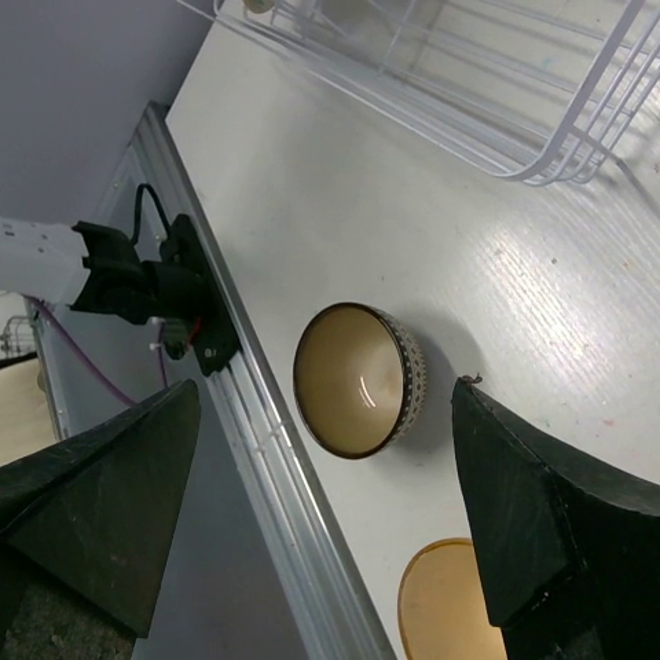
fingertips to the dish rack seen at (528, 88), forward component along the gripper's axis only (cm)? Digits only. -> 27
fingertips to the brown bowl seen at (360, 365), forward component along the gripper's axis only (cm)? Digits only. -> 18
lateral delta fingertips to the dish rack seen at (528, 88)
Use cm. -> right: 13
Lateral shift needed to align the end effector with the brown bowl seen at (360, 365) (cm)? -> right: 2
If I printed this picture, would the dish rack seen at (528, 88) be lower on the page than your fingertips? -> no
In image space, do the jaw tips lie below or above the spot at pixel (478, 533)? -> above
